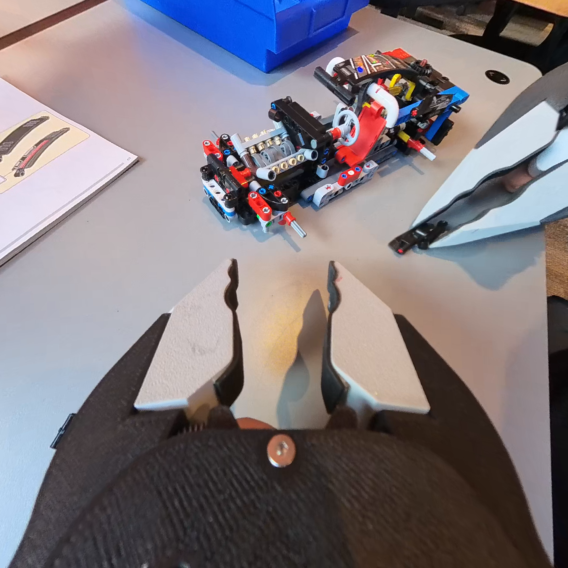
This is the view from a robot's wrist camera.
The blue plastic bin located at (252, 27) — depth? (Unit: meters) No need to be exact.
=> 0.25 meters
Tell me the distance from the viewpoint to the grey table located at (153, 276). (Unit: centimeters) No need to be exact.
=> 17 centimeters
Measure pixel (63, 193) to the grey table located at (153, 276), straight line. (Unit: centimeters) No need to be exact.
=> 11 centimeters
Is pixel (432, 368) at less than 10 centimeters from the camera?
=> Yes
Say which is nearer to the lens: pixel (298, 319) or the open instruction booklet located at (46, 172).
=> Pixel (298, 319)
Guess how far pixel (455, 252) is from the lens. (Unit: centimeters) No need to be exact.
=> 21 centimeters
